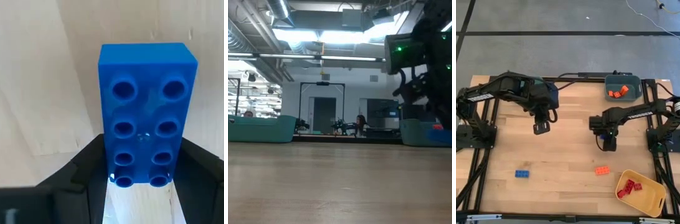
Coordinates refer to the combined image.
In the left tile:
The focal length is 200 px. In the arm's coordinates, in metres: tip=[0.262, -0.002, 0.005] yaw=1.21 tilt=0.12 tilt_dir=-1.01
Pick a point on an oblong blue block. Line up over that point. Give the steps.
Oblong blue block: pixel (146, 106)
Spot straight below the gripper: (137, 146)
Offset right in the picture ~ 0.001 m
Offset up in the picture ~ 0.035 m
Picture right, in the arm's axes = (cos(yaw), sin(yaw)) = (cos(1.21), sin(1.21)) = (0.353, 0.936)
Picture up, in the arm's axes = (-sin(yaw), cos(yaw)) = (-0.936, 0.353)
Move = offset right * picture right + offset up * picture up = 0.001 * (0.353, 0.936) + 0.035 * (-0.936, 0.353) = (-0.032, 0.013) m
Goal = tip + move = (0.262, -0.002) + (-0.032, 0.013) = (0.230, 0.011) m
Distance to move = sqrt((-0.032)**2 + 0.013**2) = 0.035 m
Lined up already (within 0.02 m)? 0.035 >= 0.02, so no
